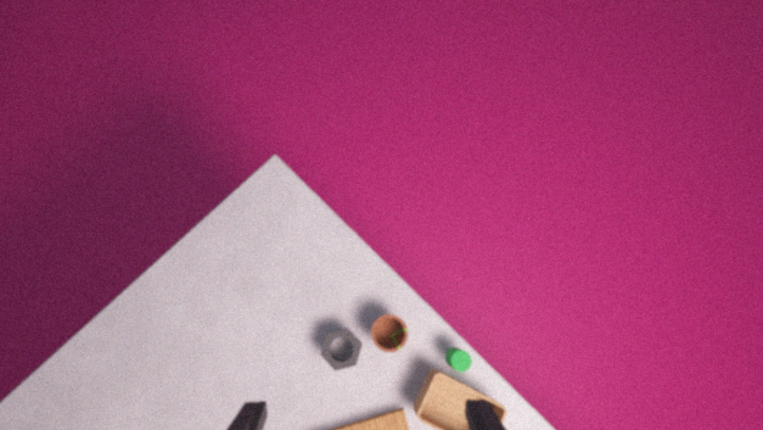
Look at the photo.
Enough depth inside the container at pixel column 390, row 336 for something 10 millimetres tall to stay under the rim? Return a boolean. True
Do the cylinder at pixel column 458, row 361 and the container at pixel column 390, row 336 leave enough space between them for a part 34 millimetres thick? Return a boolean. True
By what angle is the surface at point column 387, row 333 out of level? 0 degrees
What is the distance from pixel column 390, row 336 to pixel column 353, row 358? 46 millimetres
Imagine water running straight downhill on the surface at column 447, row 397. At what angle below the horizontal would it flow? 0 degrees
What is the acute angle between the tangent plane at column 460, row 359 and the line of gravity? 89 degrees
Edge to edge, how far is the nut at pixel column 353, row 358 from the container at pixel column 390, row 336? 11 millimetres
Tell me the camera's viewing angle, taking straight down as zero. 14 degrees
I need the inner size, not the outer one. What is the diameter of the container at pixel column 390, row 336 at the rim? 32 millimetres
